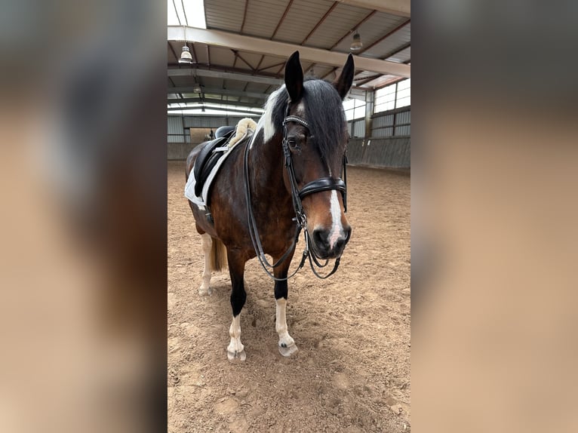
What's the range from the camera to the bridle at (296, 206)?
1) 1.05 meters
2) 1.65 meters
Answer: 2
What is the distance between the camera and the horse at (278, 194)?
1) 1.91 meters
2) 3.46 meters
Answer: 1
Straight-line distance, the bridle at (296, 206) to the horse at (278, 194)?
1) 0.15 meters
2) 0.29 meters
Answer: 2
